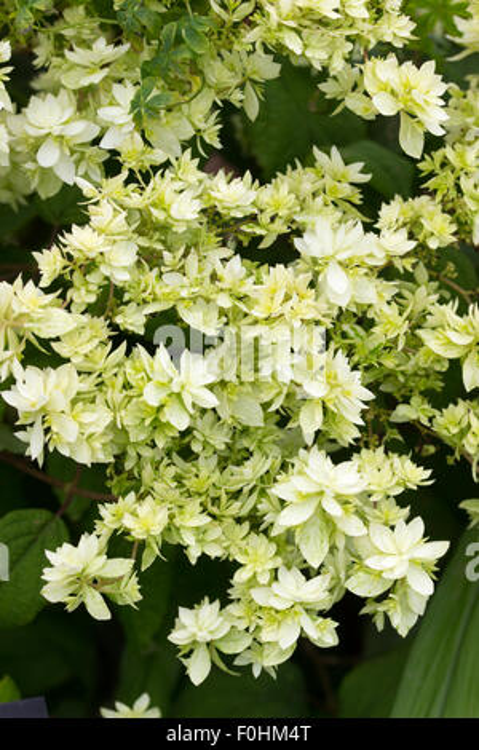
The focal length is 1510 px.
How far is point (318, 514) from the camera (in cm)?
66.1
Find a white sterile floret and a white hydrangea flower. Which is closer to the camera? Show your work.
White sterile floret: pixel (133, 710), depth ≈ 76.8 cm
White hydrangea flower: pixel (88, 576), depth ≈ 66.6 cm
Depths: 66.6 < 76.8
Answer: white hydrangea flower
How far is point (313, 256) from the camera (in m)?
0.694
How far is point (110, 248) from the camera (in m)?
0.681
